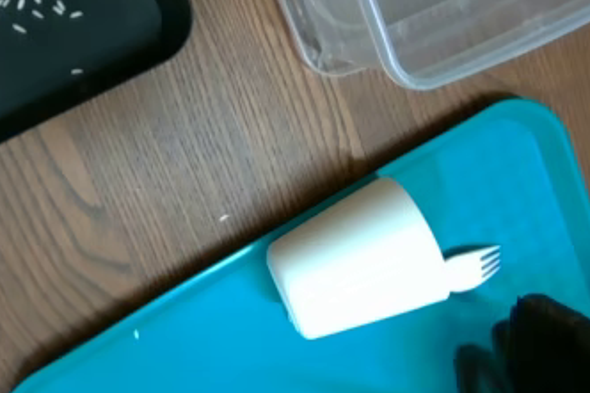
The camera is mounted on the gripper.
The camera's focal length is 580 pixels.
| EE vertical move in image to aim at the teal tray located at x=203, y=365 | down |
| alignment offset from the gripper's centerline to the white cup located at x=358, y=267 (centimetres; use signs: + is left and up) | -6.9, -14.6 |
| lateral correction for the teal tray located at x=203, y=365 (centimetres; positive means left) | +1.9 |
